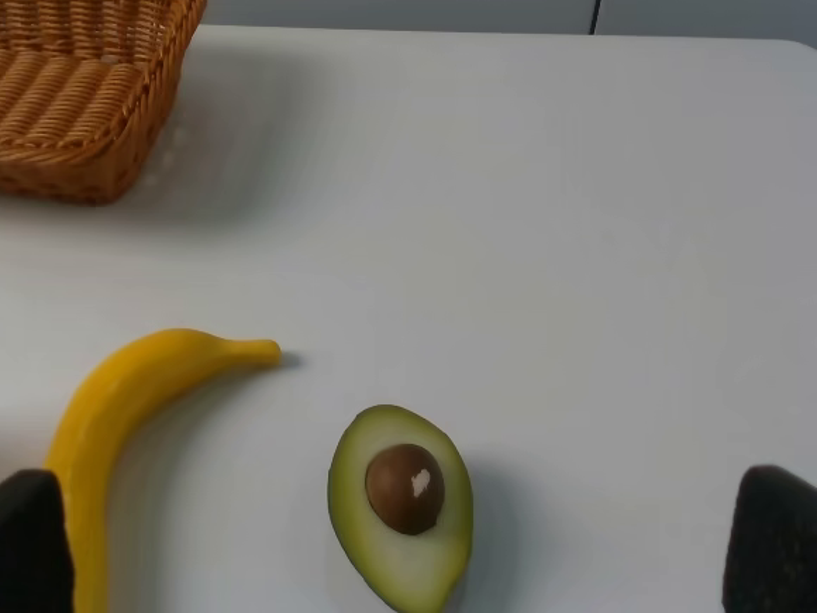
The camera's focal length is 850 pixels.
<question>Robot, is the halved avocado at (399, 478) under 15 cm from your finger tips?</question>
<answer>No.</answer>
